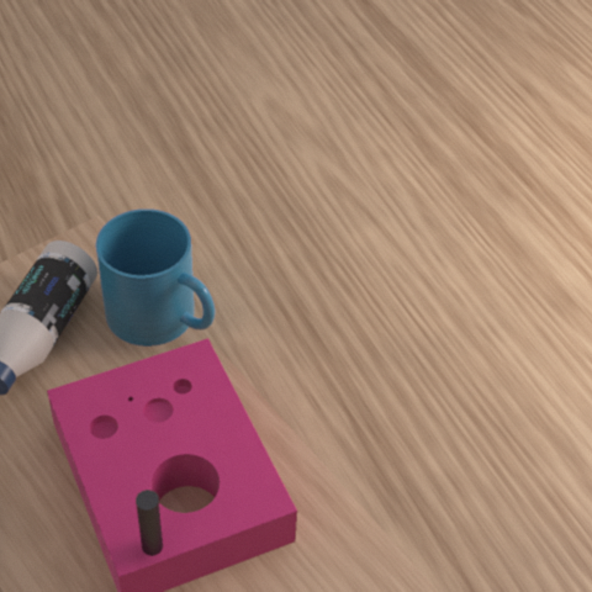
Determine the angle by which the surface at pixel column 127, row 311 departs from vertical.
0°.
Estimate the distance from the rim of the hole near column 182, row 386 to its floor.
0.4 inches.
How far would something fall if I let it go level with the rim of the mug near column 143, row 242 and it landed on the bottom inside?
3.3 inches.
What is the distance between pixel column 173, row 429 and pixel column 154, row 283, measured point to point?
4.9 inches.
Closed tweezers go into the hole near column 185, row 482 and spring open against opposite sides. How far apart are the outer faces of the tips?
2.0 inches.
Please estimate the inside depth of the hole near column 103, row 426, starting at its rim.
0.3 inches.
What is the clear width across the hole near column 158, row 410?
0.9 inches.
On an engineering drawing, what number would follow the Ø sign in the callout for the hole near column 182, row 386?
0.6 inches.
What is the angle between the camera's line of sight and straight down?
41°.
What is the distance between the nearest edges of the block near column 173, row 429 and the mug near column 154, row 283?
0.8 inches.
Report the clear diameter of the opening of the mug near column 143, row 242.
2.8 inches.
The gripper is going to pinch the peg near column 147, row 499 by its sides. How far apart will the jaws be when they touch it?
0.6 inches.
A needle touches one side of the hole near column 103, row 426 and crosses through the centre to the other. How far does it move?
0.9 inches.
